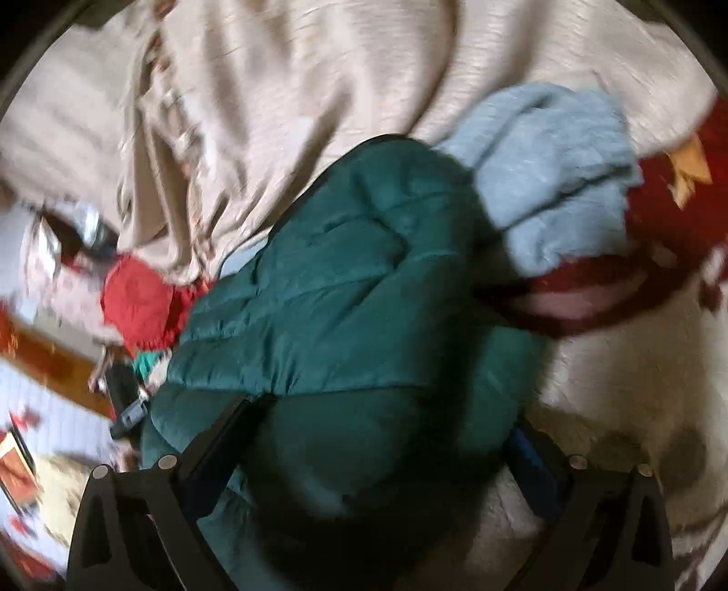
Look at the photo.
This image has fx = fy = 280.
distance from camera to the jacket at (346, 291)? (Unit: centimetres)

10.7cm

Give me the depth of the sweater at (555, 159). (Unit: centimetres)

9.0cm

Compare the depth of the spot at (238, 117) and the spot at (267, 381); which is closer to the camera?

the spot at (267, 381)

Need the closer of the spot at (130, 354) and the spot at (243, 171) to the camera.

the spot at (243, 171)

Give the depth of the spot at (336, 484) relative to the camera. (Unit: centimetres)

7.0cm

